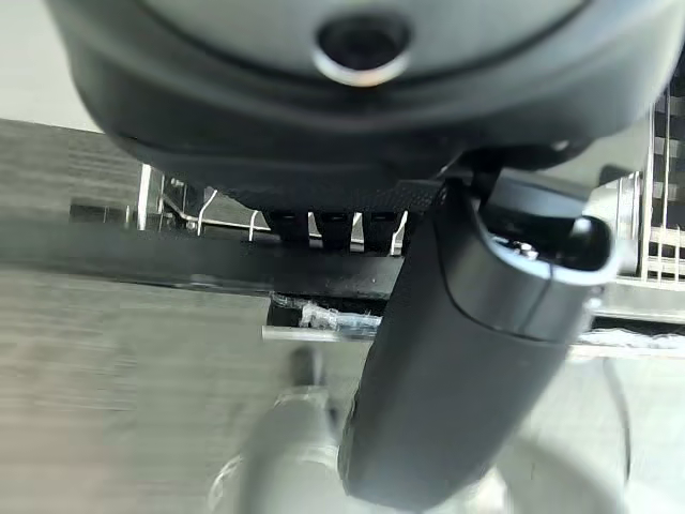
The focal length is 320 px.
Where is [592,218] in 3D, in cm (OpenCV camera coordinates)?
(4.7, -1.0, 6.5)

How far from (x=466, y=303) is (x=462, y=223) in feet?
0.056

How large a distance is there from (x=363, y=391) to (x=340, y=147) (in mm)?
77

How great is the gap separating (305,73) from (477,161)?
34 millimetres

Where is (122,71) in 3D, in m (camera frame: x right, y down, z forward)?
(-0.035, -0.030, 0.048)

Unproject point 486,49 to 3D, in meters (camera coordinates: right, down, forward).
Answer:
(0.018, -0.032, 0.047)

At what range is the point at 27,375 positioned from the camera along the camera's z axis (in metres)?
0.597

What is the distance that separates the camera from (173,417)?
0.625m

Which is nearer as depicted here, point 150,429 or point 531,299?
point 531,299

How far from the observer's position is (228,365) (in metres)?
0.633

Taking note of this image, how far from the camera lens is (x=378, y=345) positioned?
96mm

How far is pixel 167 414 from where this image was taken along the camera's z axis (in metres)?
0.624

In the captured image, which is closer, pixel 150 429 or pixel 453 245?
pixel 453 245

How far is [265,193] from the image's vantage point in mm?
85

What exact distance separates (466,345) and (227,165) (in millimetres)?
63

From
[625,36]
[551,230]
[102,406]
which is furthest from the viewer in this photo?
[102,406]

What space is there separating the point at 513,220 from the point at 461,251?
0.47 inches

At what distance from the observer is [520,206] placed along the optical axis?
0.063m

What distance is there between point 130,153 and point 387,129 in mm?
52

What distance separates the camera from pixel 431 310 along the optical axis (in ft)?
0.246

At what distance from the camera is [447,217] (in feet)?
0.228

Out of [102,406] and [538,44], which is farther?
[102,406]

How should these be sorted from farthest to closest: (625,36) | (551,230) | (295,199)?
(295,199)
(551,230)
(625,36)
